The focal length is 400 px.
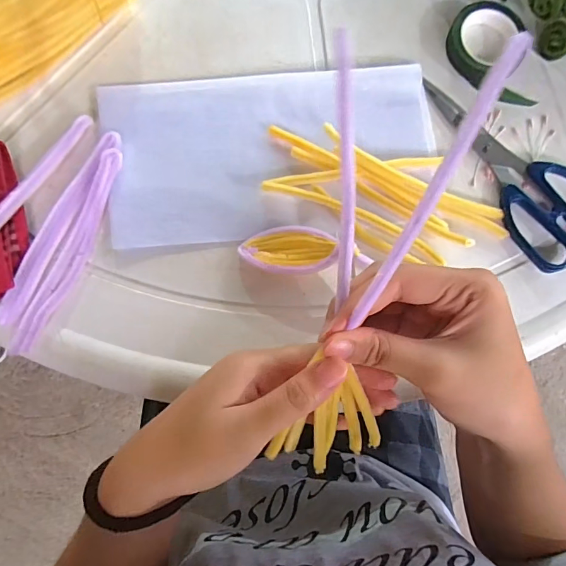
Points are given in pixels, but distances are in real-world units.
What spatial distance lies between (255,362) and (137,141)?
19.0 cm

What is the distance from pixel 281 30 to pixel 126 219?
18.8 centimetres

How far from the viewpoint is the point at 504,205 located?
0.31m

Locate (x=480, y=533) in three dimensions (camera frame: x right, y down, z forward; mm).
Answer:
(173, 220, 315)

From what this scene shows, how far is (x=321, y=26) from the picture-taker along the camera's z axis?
0.35 meters

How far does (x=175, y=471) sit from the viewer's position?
18.6 cm

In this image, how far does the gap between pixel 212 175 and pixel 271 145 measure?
0.05 meters

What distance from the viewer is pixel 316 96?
1.055ft

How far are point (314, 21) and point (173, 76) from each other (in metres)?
0.12

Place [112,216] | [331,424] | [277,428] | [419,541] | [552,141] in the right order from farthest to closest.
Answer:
[552,141], [112,216], [419,541], [331,424], [277,428]

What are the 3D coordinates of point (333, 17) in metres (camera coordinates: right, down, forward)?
(0.040, -0.198, 0.349)

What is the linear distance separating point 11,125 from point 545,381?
1.20m

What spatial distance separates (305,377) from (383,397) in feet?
0.20

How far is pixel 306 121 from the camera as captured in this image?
0.32 meters

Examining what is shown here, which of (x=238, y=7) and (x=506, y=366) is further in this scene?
(x=238, y=7)

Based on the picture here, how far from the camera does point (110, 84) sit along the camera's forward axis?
0.32 metres

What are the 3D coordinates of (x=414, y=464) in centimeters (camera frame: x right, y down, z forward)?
(15.0, 20.8, 42.5)

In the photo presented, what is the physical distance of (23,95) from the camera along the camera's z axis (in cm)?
31.1

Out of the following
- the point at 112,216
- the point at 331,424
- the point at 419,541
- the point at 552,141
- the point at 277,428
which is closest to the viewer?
the point at 277,428

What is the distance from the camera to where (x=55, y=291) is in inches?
10.85

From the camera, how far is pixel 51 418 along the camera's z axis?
94.9cm

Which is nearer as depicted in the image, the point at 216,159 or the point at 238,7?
the point at 216,159

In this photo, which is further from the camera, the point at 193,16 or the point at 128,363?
the point at 193,16
